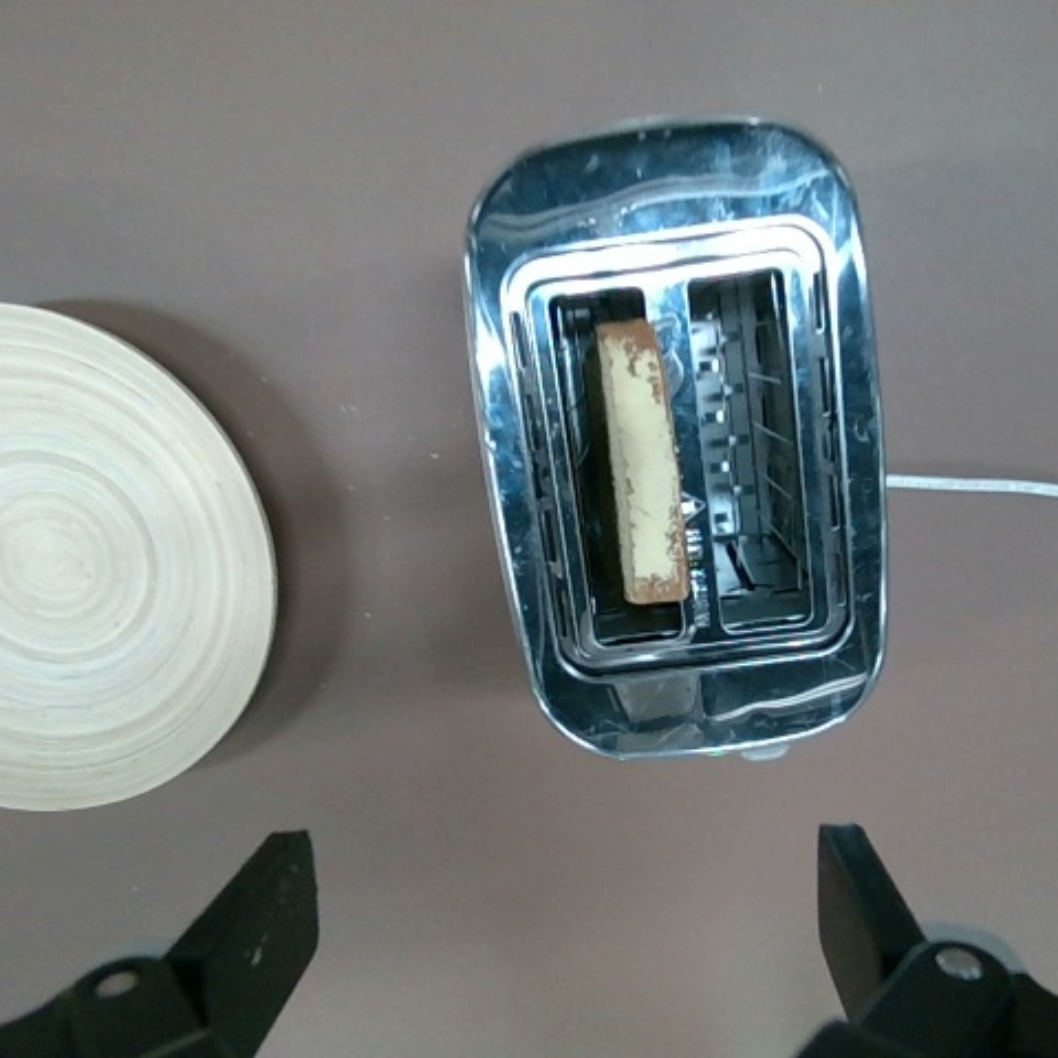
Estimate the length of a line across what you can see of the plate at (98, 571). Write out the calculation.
Physical span ~ 28.6 cm
Edge pixels: (94, 329), (94, 803)
Span in the image = 803 - 329 = 474 px
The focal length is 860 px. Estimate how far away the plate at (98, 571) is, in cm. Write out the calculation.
Distance = focal length * physical span / span in the image = 860 * 28.6 / 474 = 51.9 cm
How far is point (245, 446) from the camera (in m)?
0.512
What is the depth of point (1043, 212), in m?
0.476
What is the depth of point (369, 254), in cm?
48.6
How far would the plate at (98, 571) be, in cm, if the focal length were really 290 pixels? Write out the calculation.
Distance = focal length * physical span / span in the image = 290 * 28.6 / 474 = 17.5 cm
